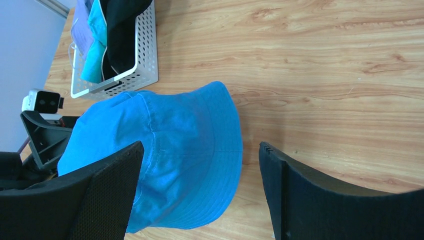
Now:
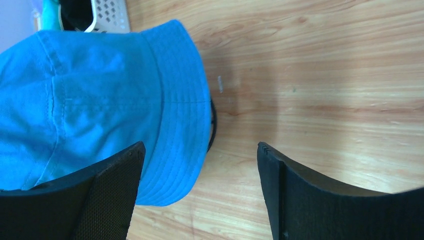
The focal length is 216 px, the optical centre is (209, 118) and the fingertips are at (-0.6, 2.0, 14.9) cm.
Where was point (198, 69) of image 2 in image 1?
[236, 125]
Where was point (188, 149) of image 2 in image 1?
[223, 187]
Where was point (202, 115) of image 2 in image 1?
[236, 162]
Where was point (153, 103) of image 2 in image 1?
[209, 152]
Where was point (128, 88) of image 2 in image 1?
[197, 141]
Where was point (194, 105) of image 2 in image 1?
[231, 154]
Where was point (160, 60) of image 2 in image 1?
[213, 117]
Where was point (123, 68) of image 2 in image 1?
[194, 126]
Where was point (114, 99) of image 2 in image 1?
[189, 150]
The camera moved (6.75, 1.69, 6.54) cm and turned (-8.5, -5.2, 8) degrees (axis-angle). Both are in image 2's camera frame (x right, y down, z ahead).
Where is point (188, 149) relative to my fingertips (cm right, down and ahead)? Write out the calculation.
Match in image 1: (223, 187)
Lens distortion: small
With the camera's turn undone = (223, 187) rotated by (8.5, 5.2, -8) degrees = (249, 150)
Shift in x = 249 - 188 = 61 px
Pixels from centre = 249 - 209 = 40 px
Depth = (focal length × move right - pixels from centre × move ahead) / shift = (216 × 6.75 - 40 × 6.54) / 61 = (1458 - 261.6) / 61 = 1196.4 / 61 = 19.6 cm
Right of the camera = (x - centre x) × depth / focal length = (188 - 209) × 19.6 / 216 = -1.9 cm
Down from the camera = (y - centre y) × depth / focal length = (149 - 118) × 19.6 / 216 = 2.8 cm
From the fingertips = (right, down, depth) - fingertips = (-1.9, 2.8, 19.6) - (-0.6, 2.0, 14.9) = (-1.3, 0.8, 4.7) cm
Between the fingers? no
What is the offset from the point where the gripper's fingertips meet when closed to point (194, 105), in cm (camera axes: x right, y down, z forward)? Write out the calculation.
Match in image 1: (231, 154)
Lens distortion: small
With the camera's turn undone = (231, 154) rotated by (8.5, 5.2, -8) degrees = (253, 117)
Shift in x = 253 - 194 = 59 px
Pixels from centre = 253 - 209 = 44 px
Depth = (focal length × move right - pixels from centre × move ahead) / shift = (216 × 6.75 - 44 × 6.54) / 59 = (1458 - 287.76) / 59 = 1170.24 / 59 = 19.8 cm
Right of the camera = (x - centre x) × depth / focal length = (194 - 209) × 19.8 / 216 = -1.4 cm
Down from the camera = (y - centre y) × depth / focal length = (105 - 118) × 19.8 / 216 = -1.2 cm
From the fingertips = (right, down, depth) - fingertips = (-1.4, -1.2, 19.8) - (-0.6, 2.0, 14.9) = (-0.8, -3.2, 4.9) cm
Between the fingers? no
